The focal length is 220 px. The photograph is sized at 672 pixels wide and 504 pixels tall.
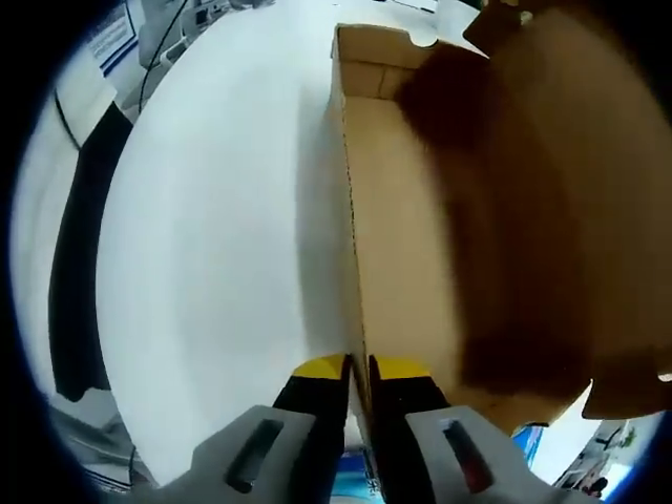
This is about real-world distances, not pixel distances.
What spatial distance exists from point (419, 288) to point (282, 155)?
0.489 feet

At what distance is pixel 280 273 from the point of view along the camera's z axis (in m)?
0.144

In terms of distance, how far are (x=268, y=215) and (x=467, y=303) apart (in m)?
0.166

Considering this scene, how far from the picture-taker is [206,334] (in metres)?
0.126

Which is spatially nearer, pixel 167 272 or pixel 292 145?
pixel 167 272

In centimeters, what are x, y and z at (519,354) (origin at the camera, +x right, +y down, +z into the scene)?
(14.7, 8.7, 14.0)

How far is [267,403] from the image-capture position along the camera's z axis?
0.121 meters

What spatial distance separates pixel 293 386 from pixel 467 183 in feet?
0.665

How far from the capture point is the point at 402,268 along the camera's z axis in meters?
0.153

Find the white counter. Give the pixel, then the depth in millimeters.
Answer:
[210,263], 138 millimeters

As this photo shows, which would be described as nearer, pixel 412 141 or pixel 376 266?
pixel 376 266

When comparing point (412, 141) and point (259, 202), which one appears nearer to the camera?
point (259, 202)

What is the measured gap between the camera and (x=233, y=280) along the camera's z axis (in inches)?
5.42

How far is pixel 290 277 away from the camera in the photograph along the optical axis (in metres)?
0.144

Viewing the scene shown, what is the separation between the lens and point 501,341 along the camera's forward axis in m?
0.154

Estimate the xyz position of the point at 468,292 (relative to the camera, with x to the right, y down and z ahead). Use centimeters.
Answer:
(9.2, 2.9, 15.8)

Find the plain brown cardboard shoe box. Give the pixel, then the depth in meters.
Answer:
[405,242], 0.157 meters

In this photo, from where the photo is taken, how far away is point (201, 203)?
0.145 metres

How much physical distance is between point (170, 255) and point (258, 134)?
0.129 metres
